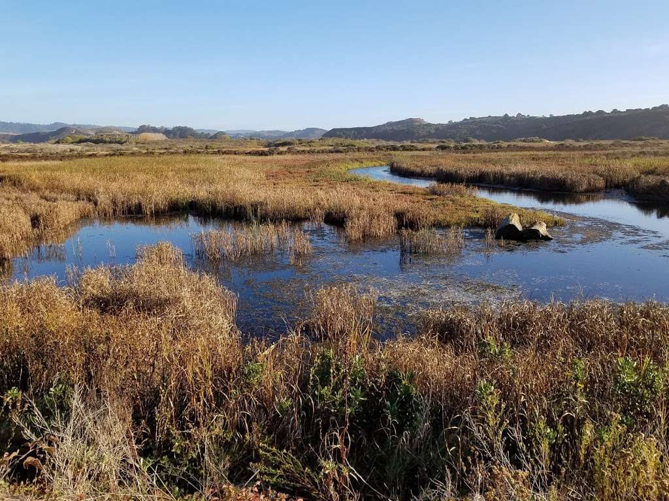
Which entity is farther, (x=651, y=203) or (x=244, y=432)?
(x=651, y=203)

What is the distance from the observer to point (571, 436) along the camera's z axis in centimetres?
424

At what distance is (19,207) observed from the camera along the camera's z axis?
18.9 meters

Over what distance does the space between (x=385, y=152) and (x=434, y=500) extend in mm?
70191

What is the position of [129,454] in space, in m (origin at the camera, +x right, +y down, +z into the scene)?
(-1.59, 1.59, 3.53)

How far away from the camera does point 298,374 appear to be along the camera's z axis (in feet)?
16.9

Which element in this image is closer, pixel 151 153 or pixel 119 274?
pixel 119 274

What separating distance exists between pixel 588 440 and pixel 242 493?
113 inches

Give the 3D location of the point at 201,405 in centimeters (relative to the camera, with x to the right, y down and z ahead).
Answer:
(-136, 159, 466)

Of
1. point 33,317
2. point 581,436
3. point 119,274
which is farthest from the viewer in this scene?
point 119,274

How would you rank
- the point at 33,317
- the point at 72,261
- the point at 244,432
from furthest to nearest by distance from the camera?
the point at 72,261 > the point at 33,317 > the point at 244,432

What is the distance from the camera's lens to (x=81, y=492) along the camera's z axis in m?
3.33

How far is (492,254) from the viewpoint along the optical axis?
1501 centimetres

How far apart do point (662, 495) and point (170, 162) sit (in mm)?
44491

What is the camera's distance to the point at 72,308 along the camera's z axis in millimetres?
7250

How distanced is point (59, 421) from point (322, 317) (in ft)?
17.3

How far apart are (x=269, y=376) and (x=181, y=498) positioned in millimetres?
1474

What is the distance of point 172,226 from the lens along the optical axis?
20688 mm

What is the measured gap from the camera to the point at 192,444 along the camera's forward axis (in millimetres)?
4305

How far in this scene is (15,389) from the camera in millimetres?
4598

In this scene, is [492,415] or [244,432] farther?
[244,432]

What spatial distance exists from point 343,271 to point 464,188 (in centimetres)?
1596

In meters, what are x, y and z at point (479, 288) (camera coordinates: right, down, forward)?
(3.68, 0.97, 11.52)
